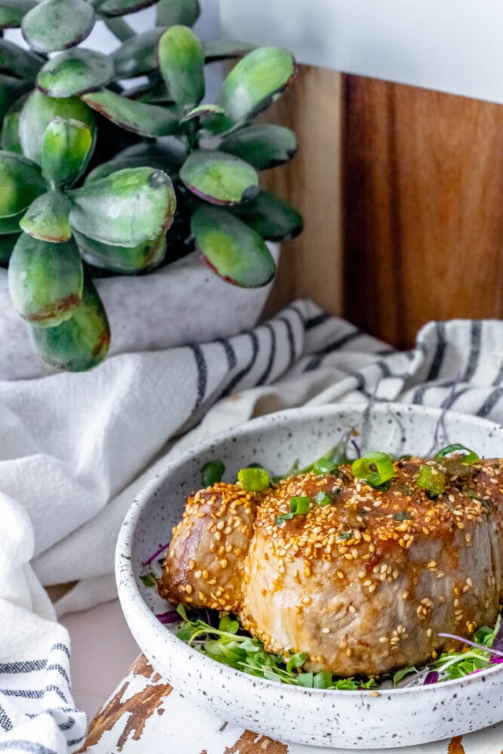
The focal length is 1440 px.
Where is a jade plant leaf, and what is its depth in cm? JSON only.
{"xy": [124, 206], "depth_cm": 63.5}
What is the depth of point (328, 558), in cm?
57.1
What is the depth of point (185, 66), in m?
0.69
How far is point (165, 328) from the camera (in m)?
0.73
